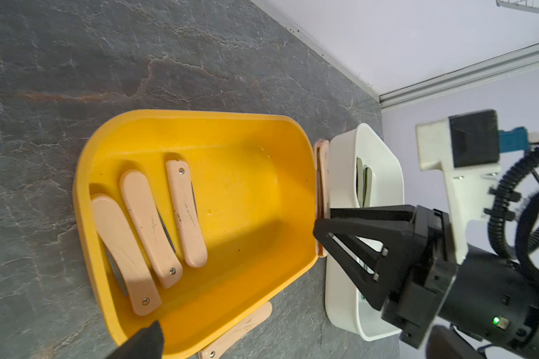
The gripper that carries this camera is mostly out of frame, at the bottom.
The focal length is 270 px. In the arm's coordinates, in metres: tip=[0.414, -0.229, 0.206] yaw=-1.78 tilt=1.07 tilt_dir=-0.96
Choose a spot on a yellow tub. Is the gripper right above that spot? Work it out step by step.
Yellow tub: pixel (248, 158)
Spot straight below the gripper: (97, 296)
Error right in the image ≈ 0.141 m
Error up in the image ≈ 0.140 m
Image right, in the arm's axes = (cos(yaw), sin(yaw)) = (cos(-1.78), sin(-1.78)) = (-0.208, -0.978)
Image up, in the arm's axes = (-sin(yaw), cos(yaw)) = (0.978, -0.208)
Move = error right × image right + error up × image up = 0.141 × (-0.208, -0.978) + 0.140 × (0.978, -0.208) = (0.108, -0.167) m
Goal = tip + move = (0.414, -0.229) + (0.108, -0.167) = (0.522, -0.396) m
Length of the move = √(0.108² + (-0.167)²) = 0.199 m
Lined up (within 0.02 m)? 0.199 ≥ 0.02, so no
